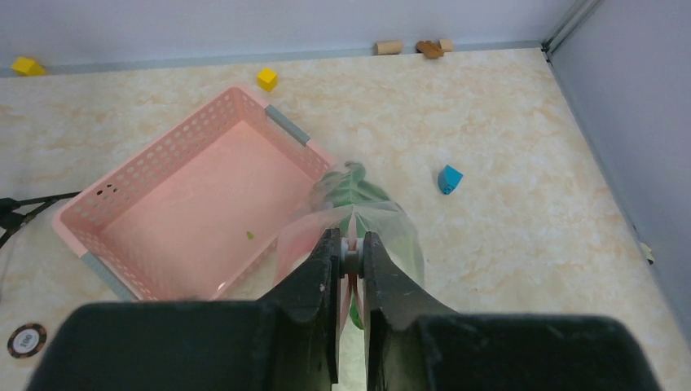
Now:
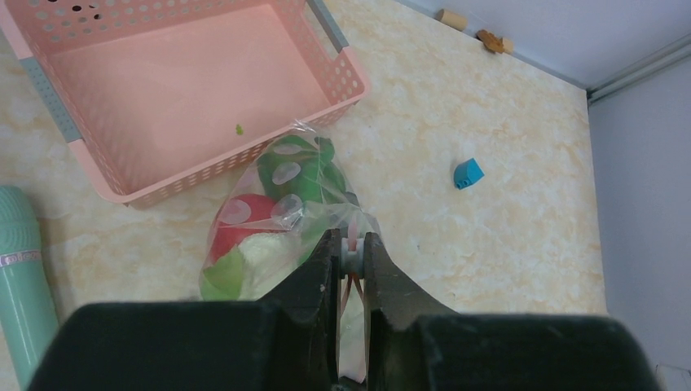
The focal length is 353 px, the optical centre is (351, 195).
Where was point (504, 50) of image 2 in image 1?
[445, 50]
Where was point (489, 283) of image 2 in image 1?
[506, 266]
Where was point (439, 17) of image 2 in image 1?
[376, 51]
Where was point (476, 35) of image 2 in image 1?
[416, 49]
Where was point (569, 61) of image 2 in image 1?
[511, 29]
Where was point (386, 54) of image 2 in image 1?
[341, 108]
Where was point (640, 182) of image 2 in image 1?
[623, 111]
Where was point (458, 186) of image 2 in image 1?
[445, 193]
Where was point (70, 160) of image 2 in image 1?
hidden
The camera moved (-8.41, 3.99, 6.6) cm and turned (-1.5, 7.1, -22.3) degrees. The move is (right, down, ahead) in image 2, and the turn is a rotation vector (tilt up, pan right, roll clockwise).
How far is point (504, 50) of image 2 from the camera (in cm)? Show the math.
Same point in image 1: (445, 50)
Lens distortion: small
With the camera's turn undone = (445, 50) rotated by (1.5, -7.1, 22.3) degrees = (449, 82)
Parallax in x = 449 - 504 = -55 px
Pixels from centre = 449 - 351 = 98 px
Depth = (focal length · move right - pixels from centre · move ahead) / parallax = (353 · (-8.41) - 98 · 6.6) / (-55) = (-2968.73 - 646.8) / (-55) = -3615.53 / (-55) = 65.7 cm
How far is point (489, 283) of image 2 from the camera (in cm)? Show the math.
Same point in image 1: (506, 266)
Lens distortion: small
With the camera's turn undone = (506, 266) rotated by (1.5, -7.1, 22.3) degrees = (422, 297)
Parallax in x = 422 - 489 = -67 px
Pixels from centre = 422 - 351 = 71 px
Depth = (focal length · move right - pixels from centre · move ahead) / parallax = (353 · (-8.41) - 71 · 6.6) / (-67) = (-2968.73 - 468.6) / (-67) = -3437.33 / (-67) = 51.3 cm
